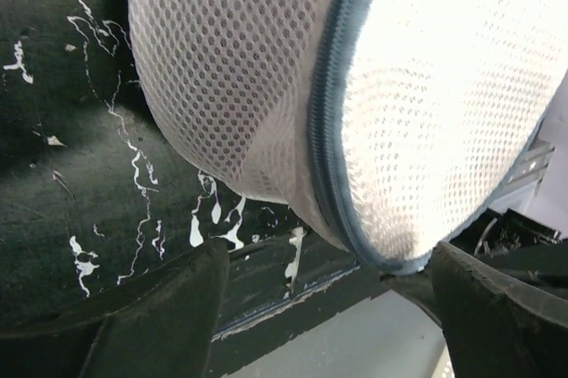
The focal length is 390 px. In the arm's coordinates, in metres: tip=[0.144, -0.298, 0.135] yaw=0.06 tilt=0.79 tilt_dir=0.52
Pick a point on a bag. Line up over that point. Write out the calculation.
Bag: pixel (352, 96)
Where the gripper would land: (192, 153)
Error right in the picture: about -0.003 m
Error up in the picture: about 0.062 m
Picture right, in the arm's axes = (cos(yaw), sin(yaw)) = (cos(0.06), sin(0.06)) = (0.998, 0.060)
Picture up, in the arm's axes = (-sin(yaw), cos(yaw)) = (-0.060, 0.998)
Move = error right * picture right + error up * picture up = -0.003 * (0.998, 0.060) + 0.062 * (-0.060, 0.998) = (-0.007, 0.062) m
Goal = tip + move = (0.144, -0.298) + (-0.007, 0.062) = (0.137, -0.236) m
Length of the move = sqrt((-0.007)^2 + 0.062^2) = 0.062 m
Lined up before moving (within 0.02 m)? 0.062 >= 0.02, so no
